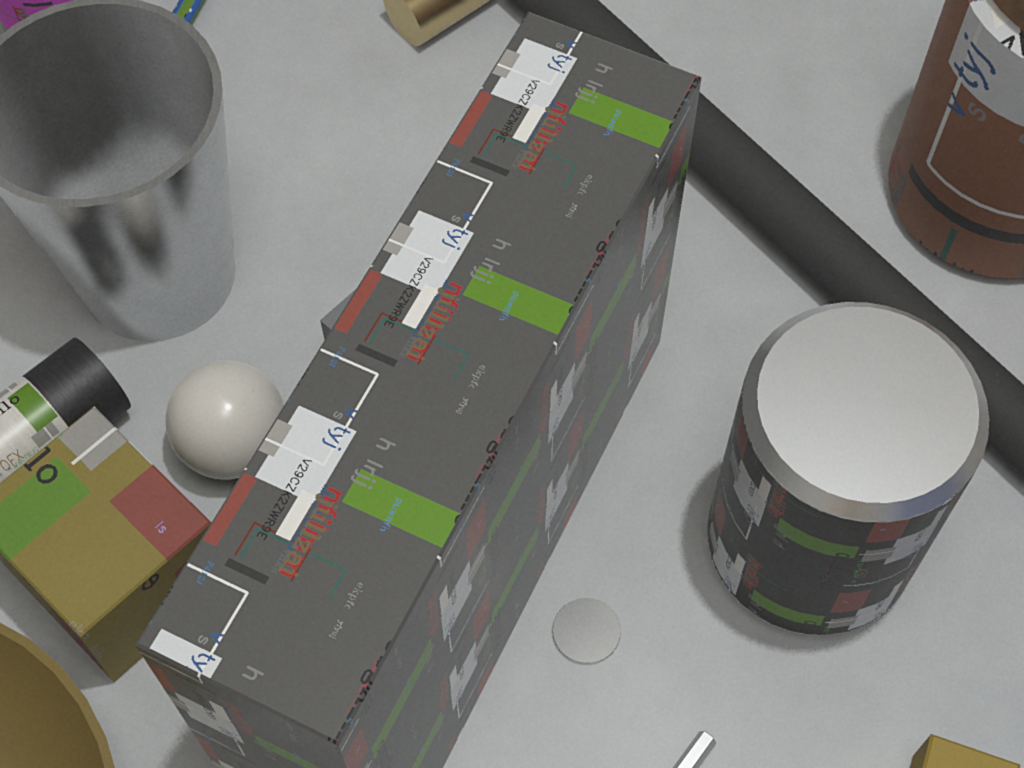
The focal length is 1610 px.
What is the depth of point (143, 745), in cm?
54.5
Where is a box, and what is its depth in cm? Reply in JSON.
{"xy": [440, 425], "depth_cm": 42.0}
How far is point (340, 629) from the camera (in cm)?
39.5
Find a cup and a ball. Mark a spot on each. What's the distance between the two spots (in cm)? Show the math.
Cup: pixel (114, 134), depth ≈ 60.3 cm
Ball: pixel (221, 417), depth ≈ 55.7 cm
Gap in the image plane ≈ 11.6 cm
Depth gap = 60.3 − 55.7 = 4.6 cm
Straight-line distance = √(gap in the image plane² + depth gap²) = √(11.6² + 4.6²) = 12.5 cm
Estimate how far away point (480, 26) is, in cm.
68.9
